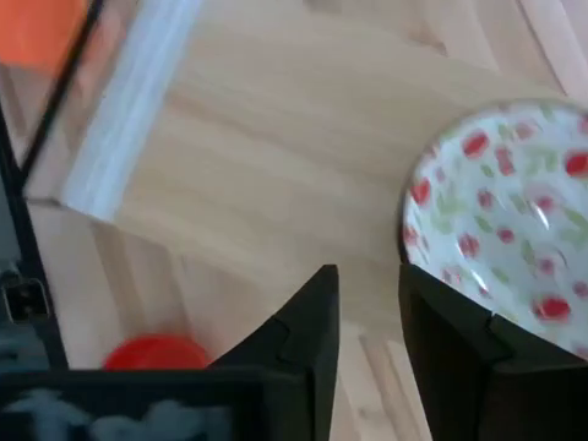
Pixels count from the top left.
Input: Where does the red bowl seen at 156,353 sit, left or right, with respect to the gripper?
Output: Left.
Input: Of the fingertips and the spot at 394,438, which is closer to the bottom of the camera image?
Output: The spot at 394,438.
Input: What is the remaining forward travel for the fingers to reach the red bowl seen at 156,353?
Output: 24.1 cm.
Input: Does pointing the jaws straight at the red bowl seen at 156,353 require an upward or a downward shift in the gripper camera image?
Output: Down.
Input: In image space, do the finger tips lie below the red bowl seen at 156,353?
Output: No.
